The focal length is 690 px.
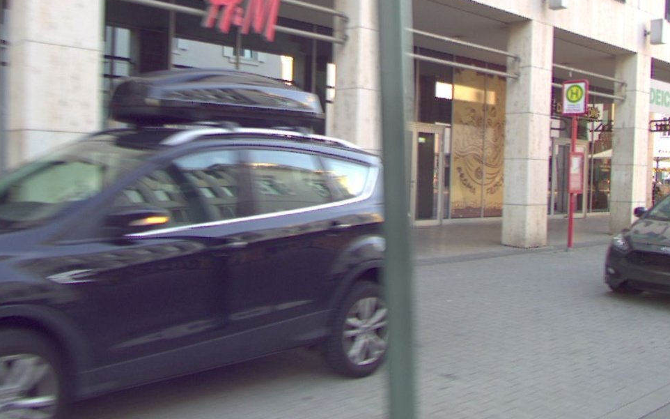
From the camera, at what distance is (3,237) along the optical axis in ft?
10.6

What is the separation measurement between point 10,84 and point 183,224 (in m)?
3.48

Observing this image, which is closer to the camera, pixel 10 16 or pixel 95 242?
pixel 95 242

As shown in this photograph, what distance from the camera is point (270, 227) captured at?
171 inches

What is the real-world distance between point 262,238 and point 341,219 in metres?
0.63

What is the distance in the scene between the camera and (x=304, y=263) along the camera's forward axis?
4.50 metres

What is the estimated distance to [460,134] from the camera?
1802 centimetres

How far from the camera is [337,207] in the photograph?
4.81 metres

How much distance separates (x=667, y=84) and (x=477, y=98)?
474 centimetres

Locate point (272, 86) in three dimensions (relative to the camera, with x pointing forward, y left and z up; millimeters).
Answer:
(5055, 464, 871)

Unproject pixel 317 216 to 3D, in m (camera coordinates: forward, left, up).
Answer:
(4.57, 0.13, -0.04)

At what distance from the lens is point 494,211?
1937 cm

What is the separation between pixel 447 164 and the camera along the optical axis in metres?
17.6

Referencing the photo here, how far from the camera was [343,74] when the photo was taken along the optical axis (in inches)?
407

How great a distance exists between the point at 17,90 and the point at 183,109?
3172mm

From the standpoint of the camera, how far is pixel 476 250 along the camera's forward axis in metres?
12.5

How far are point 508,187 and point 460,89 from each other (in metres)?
4.50

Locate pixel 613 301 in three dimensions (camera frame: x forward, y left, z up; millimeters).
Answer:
(8649, -3184, -1016)

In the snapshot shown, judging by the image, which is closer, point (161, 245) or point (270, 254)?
point (161, 245)

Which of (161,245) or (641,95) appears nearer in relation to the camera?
(161,245)

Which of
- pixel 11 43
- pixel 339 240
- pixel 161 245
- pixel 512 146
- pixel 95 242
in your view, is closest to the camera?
pixel 95 242

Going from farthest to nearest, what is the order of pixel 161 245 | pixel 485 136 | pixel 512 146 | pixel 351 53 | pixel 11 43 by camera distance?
pixel 485 136 → pixel 512 146 → pixel 351 53 → pixel 11 43 → pixel 161 245

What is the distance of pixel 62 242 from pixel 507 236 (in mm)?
11855
